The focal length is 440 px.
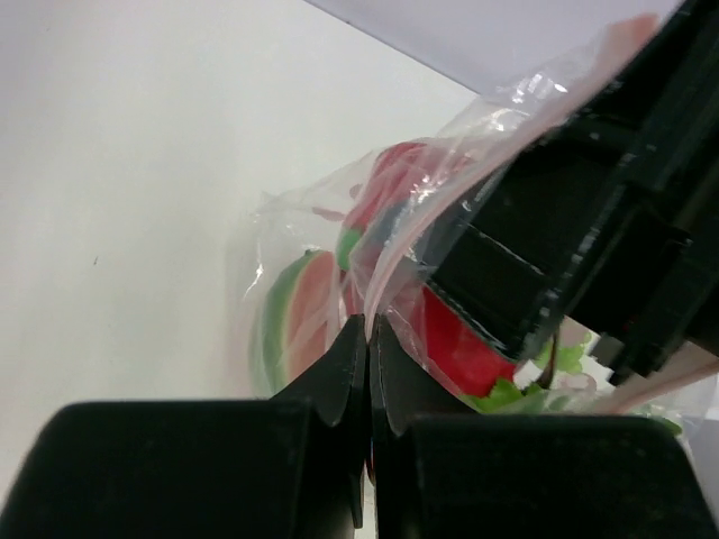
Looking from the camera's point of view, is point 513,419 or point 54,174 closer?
point 513,419

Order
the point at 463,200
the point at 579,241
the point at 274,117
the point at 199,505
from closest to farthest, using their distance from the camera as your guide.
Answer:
the point at 199,505, the point at 579,241, the point at 463,200, the point at 274,117

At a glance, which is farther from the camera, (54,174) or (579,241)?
(54,174)

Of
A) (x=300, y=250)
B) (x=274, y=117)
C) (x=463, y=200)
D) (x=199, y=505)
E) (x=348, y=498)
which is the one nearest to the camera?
(x=199, y=505)

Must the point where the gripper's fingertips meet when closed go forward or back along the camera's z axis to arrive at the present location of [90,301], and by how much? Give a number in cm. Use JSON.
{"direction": "forward", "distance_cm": 15.2}

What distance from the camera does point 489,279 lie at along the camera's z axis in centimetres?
13.5

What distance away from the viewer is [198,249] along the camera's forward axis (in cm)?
35.6

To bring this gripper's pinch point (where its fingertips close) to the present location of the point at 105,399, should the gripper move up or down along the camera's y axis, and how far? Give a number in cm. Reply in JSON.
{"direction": "down", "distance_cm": 6.5}

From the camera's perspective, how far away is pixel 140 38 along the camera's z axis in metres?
0.42

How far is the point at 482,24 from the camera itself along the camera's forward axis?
63.7 centimetres

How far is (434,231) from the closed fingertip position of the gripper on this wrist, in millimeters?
41

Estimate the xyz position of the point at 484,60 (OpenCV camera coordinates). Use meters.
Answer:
(0.189, -0.333, 0.690)

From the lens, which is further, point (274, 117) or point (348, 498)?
point (274, 117)

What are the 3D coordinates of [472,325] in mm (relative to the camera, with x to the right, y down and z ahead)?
(34, 17, 138)

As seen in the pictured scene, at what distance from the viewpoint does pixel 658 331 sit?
0.409 ft

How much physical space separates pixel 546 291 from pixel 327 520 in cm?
8.7

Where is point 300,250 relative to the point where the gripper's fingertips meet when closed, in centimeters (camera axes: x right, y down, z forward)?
(-6.1, -3.7, 25.8)

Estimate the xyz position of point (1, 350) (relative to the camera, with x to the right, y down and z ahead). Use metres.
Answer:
(-0.222, 0.049, 0.265)

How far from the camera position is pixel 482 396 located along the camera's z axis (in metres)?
0.16

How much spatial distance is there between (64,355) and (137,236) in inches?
3.95

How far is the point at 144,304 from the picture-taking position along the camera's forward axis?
0.32 metres

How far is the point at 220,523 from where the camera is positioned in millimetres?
29

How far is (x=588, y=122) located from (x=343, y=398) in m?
0.10

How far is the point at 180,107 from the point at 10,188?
0.16 meters

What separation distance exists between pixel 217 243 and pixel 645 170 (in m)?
0.33

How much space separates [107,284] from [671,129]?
33.3cm

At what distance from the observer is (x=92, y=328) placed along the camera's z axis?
0.968 ft
